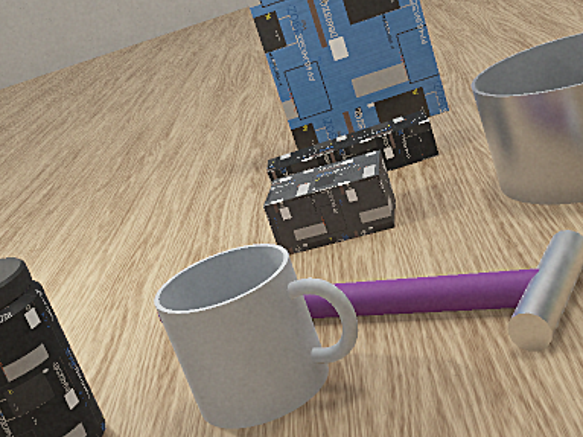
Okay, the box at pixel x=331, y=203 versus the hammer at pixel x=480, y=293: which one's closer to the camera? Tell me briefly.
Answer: Going with the hammer.
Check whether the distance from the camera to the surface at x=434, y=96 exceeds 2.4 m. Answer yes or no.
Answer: no
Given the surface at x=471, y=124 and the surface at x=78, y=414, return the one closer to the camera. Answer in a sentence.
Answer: That would be the surface at x=78, y=414.
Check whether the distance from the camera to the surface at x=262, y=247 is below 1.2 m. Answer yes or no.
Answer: yes
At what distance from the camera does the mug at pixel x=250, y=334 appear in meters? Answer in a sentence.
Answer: I'd estimate 0.543 m.
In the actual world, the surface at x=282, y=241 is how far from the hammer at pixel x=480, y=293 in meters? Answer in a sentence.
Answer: The distance is about 0.259 m.
